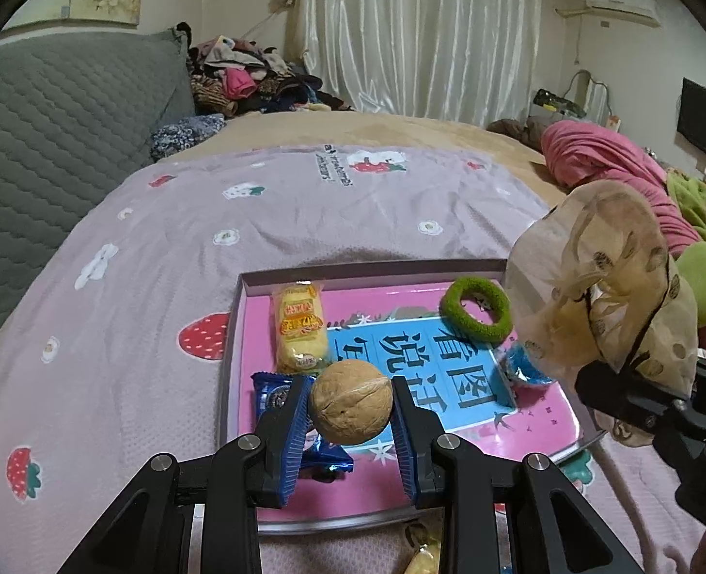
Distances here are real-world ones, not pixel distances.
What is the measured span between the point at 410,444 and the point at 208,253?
0.34 m

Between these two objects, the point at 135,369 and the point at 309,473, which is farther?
the point at 135,369

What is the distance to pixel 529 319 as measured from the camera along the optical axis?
106 millimetres

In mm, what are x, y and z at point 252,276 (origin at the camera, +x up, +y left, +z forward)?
(11, 99, 282)

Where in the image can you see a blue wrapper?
[272,397]

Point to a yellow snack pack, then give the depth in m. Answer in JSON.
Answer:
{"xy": [298, 326], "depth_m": 0.237}

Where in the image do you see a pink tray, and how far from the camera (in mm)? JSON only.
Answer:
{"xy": [356, 502], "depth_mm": 160}

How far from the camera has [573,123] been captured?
0.61 meters

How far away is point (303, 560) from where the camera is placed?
12.7 centimetres

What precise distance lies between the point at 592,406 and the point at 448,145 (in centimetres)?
93.4

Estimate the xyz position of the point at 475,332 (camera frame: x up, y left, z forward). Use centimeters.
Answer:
(-4.0, -11.2, 25.7)

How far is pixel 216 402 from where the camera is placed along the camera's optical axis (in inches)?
8.14

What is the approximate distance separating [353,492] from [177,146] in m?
1.07

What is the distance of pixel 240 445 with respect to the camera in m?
0.07

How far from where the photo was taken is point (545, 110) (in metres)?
2.03

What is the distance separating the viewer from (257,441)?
0.08 metres

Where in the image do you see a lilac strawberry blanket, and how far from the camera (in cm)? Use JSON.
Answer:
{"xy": [308, 208], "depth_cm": 42.2}

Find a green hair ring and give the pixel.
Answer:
(476, 308)

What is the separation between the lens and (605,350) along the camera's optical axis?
74 millimetres

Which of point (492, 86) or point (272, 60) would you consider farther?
point (492, 86)

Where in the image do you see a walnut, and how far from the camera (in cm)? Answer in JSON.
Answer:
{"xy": [351, 402], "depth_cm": 9.7}

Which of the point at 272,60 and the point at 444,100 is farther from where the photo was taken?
the point at 444,100

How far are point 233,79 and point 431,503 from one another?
1696 mm
